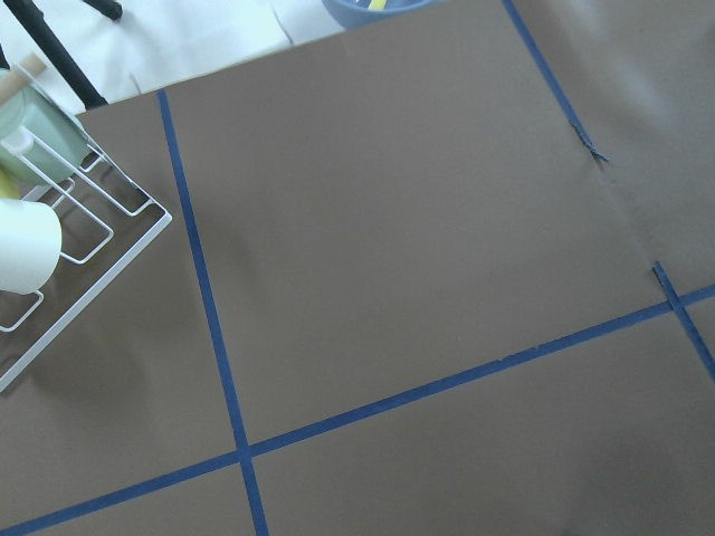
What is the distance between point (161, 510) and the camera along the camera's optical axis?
429 mm

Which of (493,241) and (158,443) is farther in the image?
(493,241)

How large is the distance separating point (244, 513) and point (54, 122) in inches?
13.81

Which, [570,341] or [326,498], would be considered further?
[570,341]

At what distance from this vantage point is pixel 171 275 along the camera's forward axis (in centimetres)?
49.7

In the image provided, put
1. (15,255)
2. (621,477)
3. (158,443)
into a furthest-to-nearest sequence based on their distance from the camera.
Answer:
(158,443) > (621,477) > (15,255)

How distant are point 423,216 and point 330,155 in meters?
0.12

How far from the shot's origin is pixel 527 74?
0.55 m

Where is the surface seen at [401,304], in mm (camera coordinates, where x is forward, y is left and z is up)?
(476, -40, -31)

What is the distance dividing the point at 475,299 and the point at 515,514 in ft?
0.59

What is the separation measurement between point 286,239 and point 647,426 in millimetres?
356

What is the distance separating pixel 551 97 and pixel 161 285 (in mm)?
436

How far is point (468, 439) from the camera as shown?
434 mm

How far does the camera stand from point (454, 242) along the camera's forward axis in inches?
19.41

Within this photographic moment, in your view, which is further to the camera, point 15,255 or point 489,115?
point 489,115

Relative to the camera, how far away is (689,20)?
0.56 metres

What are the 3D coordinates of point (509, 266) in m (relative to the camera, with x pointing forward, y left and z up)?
(0.482, -0.141, 0.004)

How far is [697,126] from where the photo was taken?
1.706 feet

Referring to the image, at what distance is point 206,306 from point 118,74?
0.42 m

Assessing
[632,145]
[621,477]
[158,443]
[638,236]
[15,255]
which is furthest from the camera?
[632,145]

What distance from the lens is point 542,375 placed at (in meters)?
0.45

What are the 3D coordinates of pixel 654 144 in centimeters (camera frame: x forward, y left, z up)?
(51.6, -29.4, 12.6)

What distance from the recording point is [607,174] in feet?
1.67
